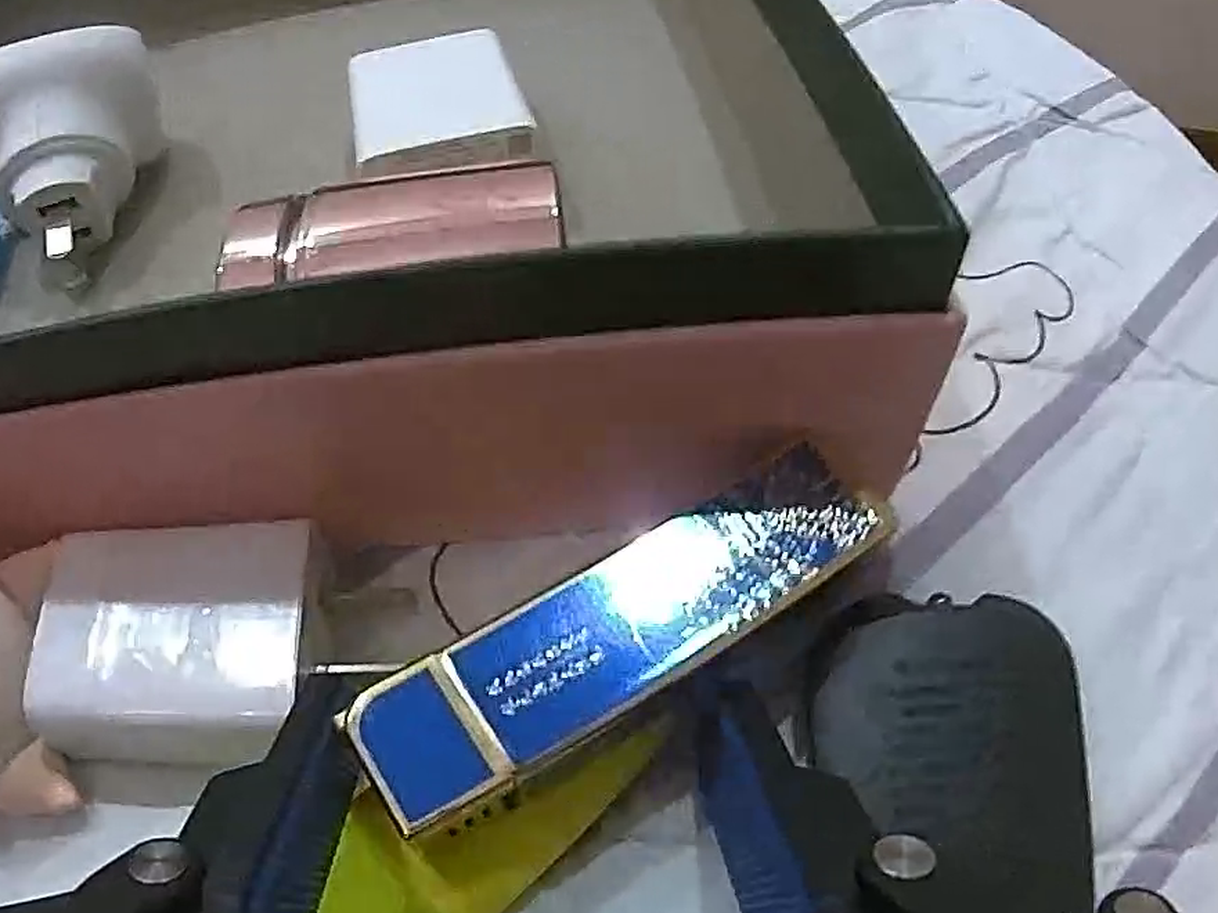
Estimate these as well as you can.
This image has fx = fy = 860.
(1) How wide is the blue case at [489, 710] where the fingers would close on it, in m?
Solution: about 0.018 m
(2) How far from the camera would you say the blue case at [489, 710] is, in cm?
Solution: about 10.4 cm
